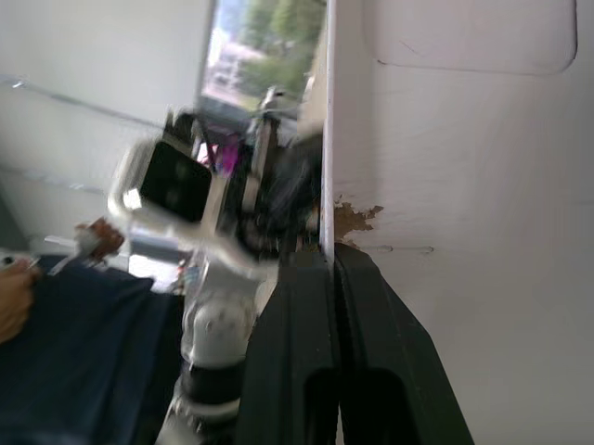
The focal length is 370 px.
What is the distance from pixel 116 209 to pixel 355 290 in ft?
0.475

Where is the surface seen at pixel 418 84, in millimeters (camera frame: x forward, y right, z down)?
(124, 43, -47)

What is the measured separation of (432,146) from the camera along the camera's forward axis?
0.123 metres

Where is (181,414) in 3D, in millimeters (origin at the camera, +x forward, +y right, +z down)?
(300, -92, 160)

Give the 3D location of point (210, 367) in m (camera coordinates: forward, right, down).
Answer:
(0.281, -0.063, 0.112)

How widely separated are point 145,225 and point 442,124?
14.6 cm

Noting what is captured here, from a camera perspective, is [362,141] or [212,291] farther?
[212,291]

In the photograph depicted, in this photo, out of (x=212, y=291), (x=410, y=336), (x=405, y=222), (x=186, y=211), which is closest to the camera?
(x=410, y=336)

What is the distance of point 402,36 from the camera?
0.418 ft

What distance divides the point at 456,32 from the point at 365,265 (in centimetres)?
10.2

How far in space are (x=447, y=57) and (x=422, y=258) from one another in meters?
0.071

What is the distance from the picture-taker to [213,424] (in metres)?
0.282

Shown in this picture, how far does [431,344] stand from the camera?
0.210 ft

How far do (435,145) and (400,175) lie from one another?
0.060 feet

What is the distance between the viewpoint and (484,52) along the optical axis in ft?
0.420

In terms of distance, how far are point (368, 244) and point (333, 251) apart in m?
0.029

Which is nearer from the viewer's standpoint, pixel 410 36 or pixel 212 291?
pixel 410 36

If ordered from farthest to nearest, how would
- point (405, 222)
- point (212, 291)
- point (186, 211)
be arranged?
point (212, 291) > point (186, 211) > point (405, 222)

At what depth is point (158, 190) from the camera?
0.596ft

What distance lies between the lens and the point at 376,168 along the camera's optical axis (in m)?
0.117

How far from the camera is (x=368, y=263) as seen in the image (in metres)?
0.079

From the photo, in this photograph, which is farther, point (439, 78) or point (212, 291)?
point (212, 291)

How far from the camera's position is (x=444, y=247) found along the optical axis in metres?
0.117
